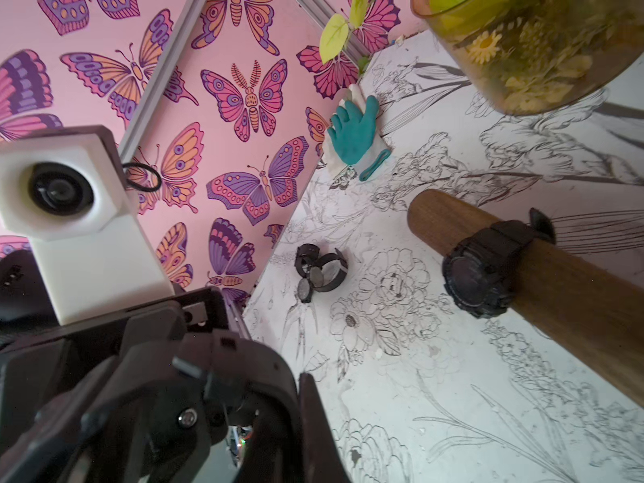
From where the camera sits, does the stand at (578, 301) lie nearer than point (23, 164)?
no

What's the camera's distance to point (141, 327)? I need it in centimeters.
10.1 cm

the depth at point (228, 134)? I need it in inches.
25.1 in

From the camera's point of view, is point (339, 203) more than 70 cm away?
no

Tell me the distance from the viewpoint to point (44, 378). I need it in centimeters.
8.1 cm

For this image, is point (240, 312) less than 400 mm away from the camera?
no

